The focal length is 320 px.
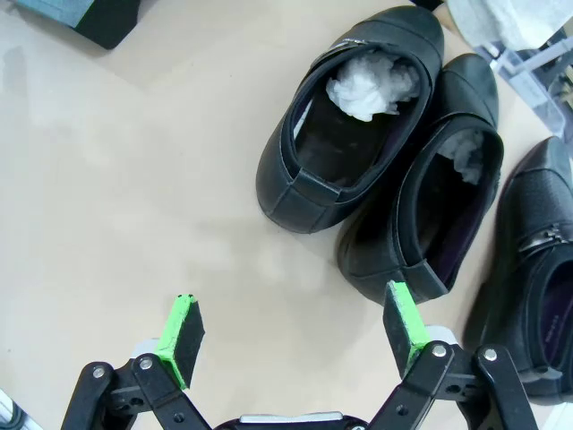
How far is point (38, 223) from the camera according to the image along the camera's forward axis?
8.71 inches

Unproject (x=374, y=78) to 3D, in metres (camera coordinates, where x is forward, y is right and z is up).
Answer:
(0.218, 0.065, 0.107)

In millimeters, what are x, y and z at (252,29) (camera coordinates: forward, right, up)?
(262, -32, 180)

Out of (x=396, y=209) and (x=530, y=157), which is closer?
(x=396, y=209)

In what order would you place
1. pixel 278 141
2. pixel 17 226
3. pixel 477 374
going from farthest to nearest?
pixel 17 226, pixel 278 141, pixel 477 374

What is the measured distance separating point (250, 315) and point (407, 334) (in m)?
0.16

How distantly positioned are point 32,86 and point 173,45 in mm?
152

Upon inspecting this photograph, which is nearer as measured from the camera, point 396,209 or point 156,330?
point 396,209

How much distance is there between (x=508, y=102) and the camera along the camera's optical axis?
0.975 ft

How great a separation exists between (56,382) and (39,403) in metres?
0.04

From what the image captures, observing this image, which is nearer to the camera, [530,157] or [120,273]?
[120,273]

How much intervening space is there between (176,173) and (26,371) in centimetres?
23.7

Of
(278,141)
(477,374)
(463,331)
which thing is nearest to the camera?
(477,374)

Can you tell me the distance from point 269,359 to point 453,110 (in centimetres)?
23.4

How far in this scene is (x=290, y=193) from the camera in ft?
0.55

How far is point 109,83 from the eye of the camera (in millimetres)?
240

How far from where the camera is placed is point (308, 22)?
27.0 cm

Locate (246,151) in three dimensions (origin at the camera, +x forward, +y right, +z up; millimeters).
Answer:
(251, -32, 57)

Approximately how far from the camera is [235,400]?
233 mm

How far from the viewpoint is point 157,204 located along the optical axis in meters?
0.24

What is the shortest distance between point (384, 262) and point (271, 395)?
14.6cm

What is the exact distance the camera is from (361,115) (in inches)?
9.03

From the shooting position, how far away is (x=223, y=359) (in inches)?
9.25
